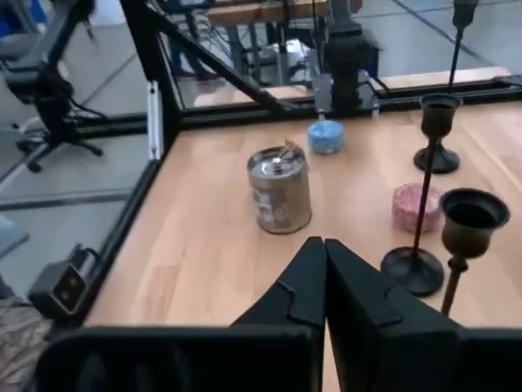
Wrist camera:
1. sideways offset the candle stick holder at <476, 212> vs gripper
Estimate: 86 millimetres to the right.
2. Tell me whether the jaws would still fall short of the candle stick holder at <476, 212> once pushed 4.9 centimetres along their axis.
Yes.
